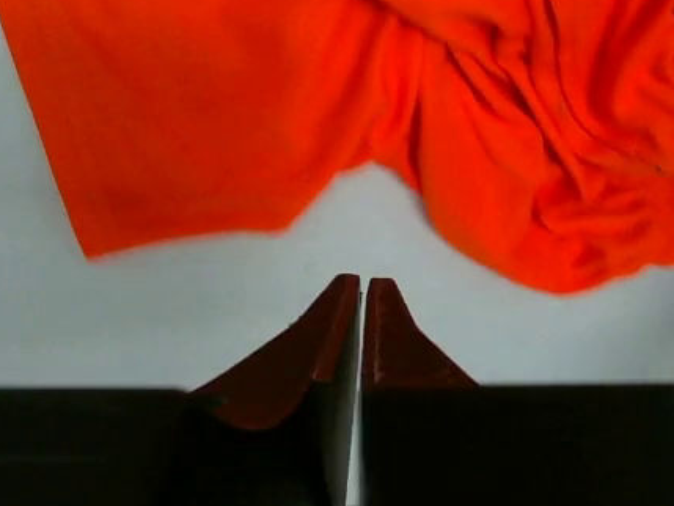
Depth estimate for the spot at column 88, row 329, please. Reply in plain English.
I'd estimate 31.9 cm.

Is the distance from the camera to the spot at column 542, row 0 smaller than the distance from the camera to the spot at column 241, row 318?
yes

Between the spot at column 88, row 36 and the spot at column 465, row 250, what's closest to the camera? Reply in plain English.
The spot at column 88, row 36 is the nearer one.

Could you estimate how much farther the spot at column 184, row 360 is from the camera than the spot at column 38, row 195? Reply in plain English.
6.7 cm more distance.

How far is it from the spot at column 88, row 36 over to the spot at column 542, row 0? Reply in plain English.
I get 20.4 cm.

